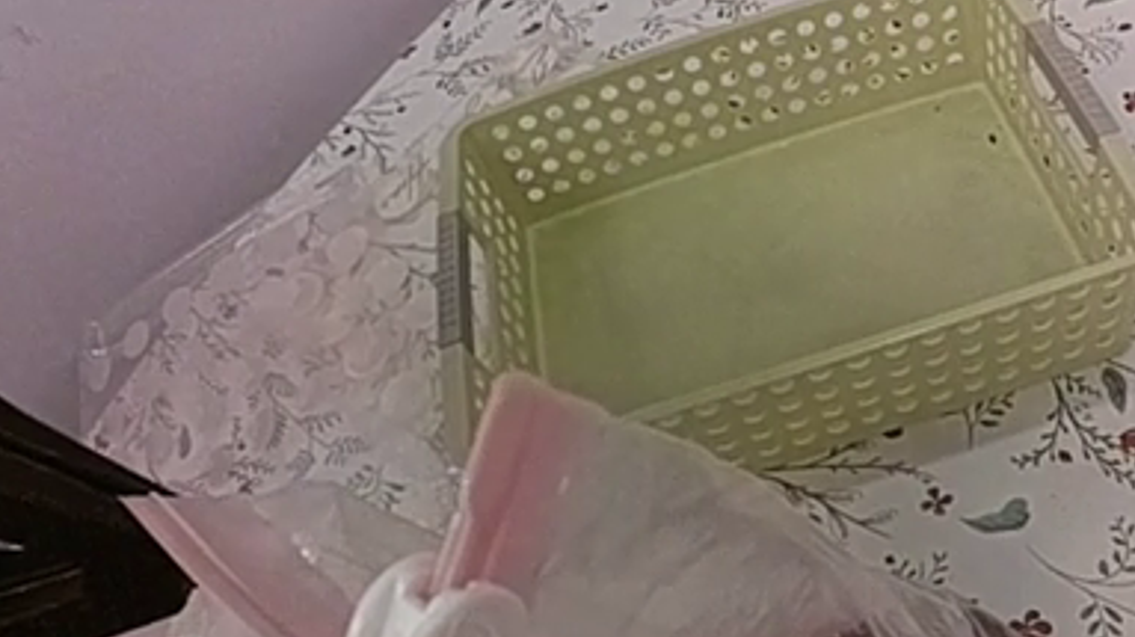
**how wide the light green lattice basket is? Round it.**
12in

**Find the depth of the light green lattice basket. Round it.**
20in

